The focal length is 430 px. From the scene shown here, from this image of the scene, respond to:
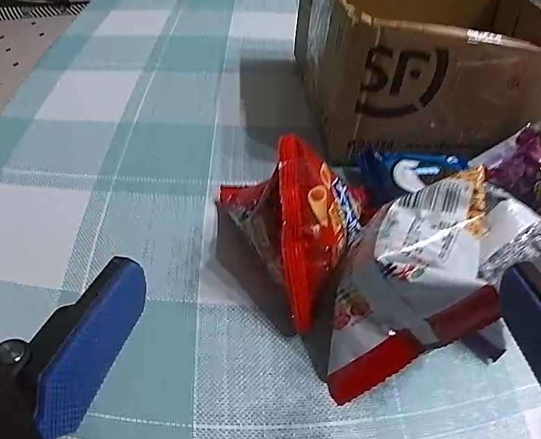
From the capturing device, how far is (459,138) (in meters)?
0.260

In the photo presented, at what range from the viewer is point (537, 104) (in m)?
0.239

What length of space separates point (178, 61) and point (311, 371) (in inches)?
11.59

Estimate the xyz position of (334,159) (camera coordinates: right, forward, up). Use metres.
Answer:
(0.042, 0.276, 0.040)

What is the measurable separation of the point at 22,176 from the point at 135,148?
3.34 inches

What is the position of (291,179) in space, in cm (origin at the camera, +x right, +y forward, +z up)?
(0.9, 17.7, 1.7)

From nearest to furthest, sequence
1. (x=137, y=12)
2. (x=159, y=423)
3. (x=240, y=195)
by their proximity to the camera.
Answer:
(x=159, y=423), (x=240, y=195), (x=137, y=12)

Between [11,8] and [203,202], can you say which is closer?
[203,202]

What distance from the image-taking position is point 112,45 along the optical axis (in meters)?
0.380

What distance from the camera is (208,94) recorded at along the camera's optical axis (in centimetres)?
33.1

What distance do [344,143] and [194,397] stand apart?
174mm

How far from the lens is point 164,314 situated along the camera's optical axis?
20.3 centimetres

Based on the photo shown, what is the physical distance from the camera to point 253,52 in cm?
38.2

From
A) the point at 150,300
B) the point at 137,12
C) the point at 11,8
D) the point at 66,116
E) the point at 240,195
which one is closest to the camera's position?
the point at 150,300

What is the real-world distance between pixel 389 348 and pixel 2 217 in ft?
0.761

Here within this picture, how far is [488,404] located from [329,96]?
0.669 feet

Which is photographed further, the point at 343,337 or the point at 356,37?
the point at 356,37

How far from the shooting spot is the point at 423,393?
178 millimetres

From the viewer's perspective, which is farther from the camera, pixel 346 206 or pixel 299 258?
pixel 346 206

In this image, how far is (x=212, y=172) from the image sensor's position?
0.888 feet

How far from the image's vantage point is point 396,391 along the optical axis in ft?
0.590

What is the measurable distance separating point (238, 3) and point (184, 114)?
0.242 meters

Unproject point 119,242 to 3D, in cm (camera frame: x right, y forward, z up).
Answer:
(-8.5, 22.9, -1.5)
